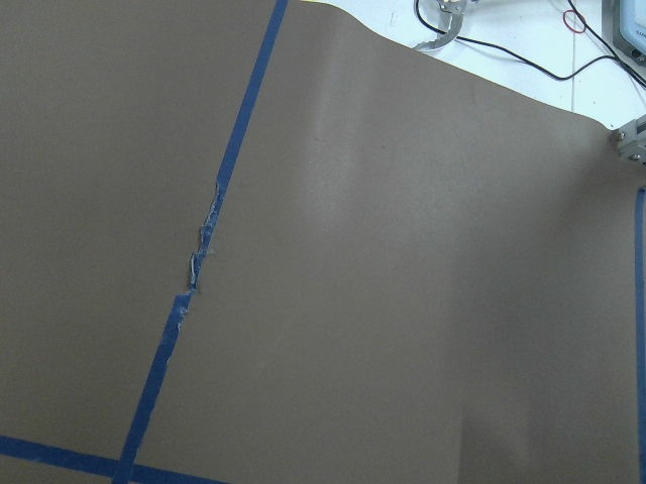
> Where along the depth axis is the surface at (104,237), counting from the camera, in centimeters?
About 32.5 centimeters.
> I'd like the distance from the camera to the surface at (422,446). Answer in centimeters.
About 34.1 centimeters.
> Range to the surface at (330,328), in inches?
About 13.7 inches.
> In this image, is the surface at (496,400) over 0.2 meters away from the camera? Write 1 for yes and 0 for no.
1
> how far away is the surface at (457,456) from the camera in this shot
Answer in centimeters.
About 34.6 centimeters.
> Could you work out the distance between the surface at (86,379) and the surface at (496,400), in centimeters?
About 29.6 centimeters.
